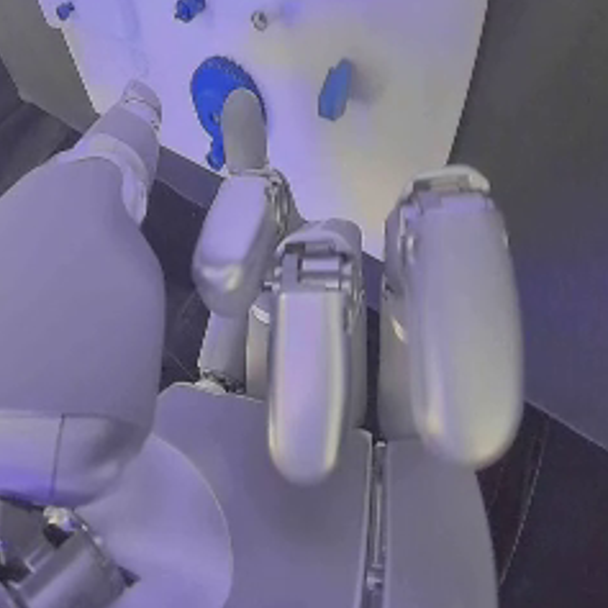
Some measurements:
**So which is further, the knob at (211,98) or the surface at (8,119)?**
The surface at (8,119) is deeper.

**So which is further, the surface at (373,34) or the surface at (237,21)?**
The surface at (237,21) is deeper.

**So which is further, the surface at (337,101) or the surface at (483,47)?**
The surface at (337,101) is deeper.

**So which is further, the surface at (309,57) or the surface at (278,132)?**
The surface at (278,132) is deeper.

**So how far is the surface at (237,21) from the knob at (211,98)?**
Around 4.7 centimetres, point to point.

**Taking depth into account, what's the distance between the surface at (337,101) and the surface at (483,47)?**
About 7.1 centimetres apart.

